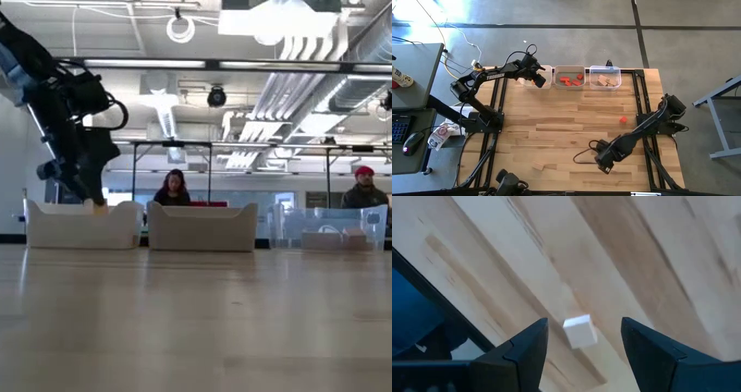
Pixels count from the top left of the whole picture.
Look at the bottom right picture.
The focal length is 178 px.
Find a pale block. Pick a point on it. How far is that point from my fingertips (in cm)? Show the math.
Where the fingertips would meet: at (586, 324), depth ≈ 10.9 cm
Pale block: at (579, 331), depth ≈ 20.9 cm
Ahead = object depth − fingertip depth = 20.9 − 10.9 = 10.0 cm
Right of the fingertips ≈ 0.1 cm
Down from the fingertips ≈ 2.5 cm
Straight-line distance = √(ahead² + right² + down²) = √(10.0² + 0.1² + 2.5²) = 10.3 cm
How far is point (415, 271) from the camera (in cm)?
20.0
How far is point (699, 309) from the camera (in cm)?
18.0
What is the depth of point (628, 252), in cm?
16.6
